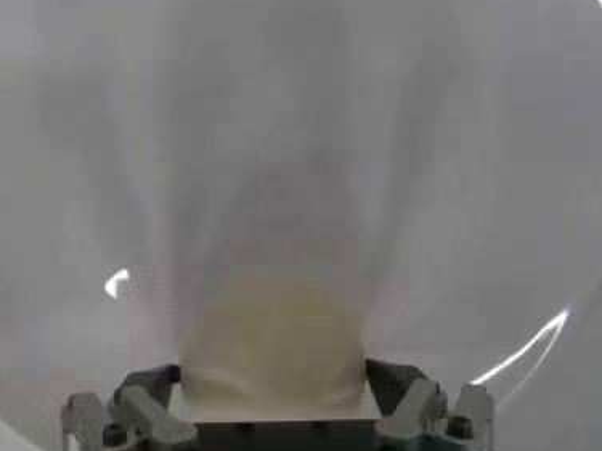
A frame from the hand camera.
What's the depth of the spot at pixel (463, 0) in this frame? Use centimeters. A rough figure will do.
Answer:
Around 24 centimetres.
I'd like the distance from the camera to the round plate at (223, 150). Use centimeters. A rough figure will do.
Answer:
Around 23 centimetres.
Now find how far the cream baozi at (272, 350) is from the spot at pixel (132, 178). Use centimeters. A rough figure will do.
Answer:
Around 10 centimetres.
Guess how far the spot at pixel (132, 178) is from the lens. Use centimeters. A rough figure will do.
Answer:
Around 23 centimetres.
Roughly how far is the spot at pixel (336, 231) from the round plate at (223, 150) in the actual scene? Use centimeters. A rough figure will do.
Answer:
Around 6 centimetres.
